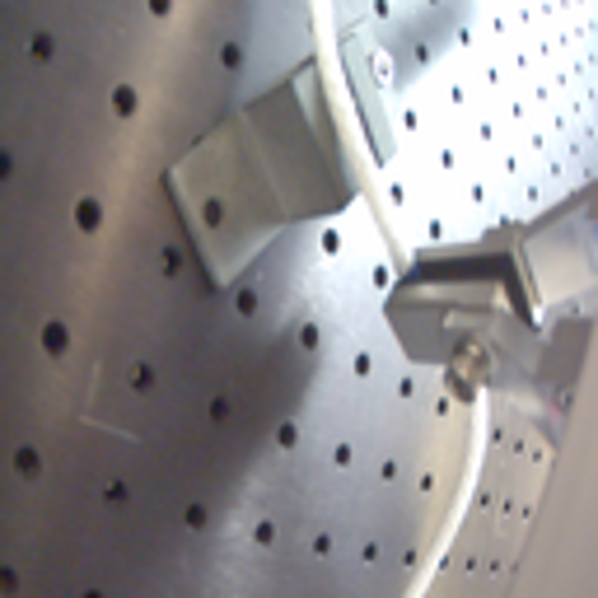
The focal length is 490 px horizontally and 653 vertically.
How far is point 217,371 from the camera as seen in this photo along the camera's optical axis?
0.448ft

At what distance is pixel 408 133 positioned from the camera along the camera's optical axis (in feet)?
0.596

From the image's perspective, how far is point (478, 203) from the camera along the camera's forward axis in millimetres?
212

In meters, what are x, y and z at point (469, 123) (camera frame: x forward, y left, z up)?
(0.207, -0.075, 0.060)

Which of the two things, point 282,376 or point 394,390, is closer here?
point 282,376

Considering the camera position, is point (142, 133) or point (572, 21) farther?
point (572, 21)

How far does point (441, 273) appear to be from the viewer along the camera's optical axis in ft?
0.426

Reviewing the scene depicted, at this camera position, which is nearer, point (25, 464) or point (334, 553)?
point (25, 464)

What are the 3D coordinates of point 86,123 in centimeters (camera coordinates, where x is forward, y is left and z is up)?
(11.2, 5.4, 3.4)

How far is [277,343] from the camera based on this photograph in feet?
0.487

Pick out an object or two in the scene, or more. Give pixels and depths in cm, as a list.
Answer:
- black board (142,469): 12.3 cm

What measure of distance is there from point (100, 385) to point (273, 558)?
0.230 ft

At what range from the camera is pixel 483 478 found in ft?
0.726

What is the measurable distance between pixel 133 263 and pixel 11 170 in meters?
0.036

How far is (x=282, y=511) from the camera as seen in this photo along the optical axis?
0.495ft

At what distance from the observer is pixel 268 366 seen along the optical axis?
14.7cm

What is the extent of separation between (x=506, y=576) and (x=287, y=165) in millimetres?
216

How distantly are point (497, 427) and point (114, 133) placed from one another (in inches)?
7.79
